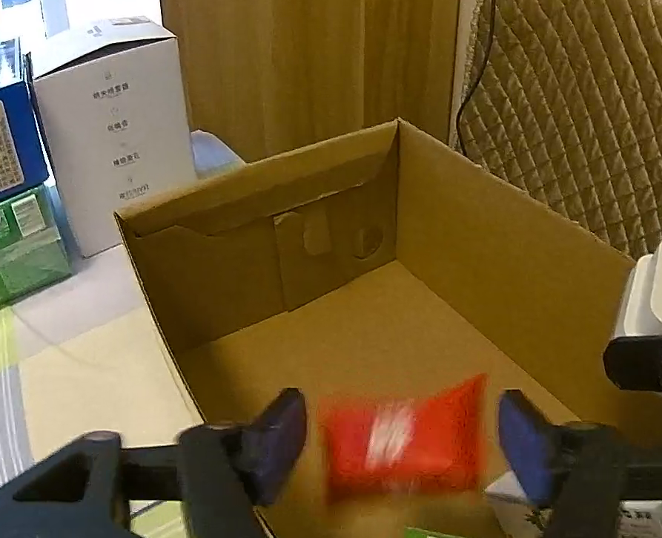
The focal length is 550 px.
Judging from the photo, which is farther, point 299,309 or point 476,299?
point 299,309

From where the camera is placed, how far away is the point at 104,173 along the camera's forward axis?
0.452 metres

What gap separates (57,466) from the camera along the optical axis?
3.28 inches

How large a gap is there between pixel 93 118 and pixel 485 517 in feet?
1.347

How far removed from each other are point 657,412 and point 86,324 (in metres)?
0.410

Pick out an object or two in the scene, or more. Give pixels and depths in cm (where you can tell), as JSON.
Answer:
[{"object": "red candy packet", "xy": [405, 450]}, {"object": "brown cardboard box", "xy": [268, 246], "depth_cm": 37.5}, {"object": "white box", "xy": [120, 135], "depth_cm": 44.3}]

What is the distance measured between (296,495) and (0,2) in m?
1.968

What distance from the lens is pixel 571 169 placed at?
2.246ft

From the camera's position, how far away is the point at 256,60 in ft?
2.211

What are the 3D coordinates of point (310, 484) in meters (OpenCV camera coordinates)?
(-0.014, 0.122, 0.298)

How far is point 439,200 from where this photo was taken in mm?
372

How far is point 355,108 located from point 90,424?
61.6cm

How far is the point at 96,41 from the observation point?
0.413 m

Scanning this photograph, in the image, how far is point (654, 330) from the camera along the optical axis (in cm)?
16.0

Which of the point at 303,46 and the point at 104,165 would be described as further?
the point at 303,46

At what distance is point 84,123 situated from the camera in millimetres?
419

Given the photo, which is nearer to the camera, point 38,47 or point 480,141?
point 38,47

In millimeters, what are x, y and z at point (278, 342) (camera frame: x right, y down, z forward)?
(-38, 52, 393)
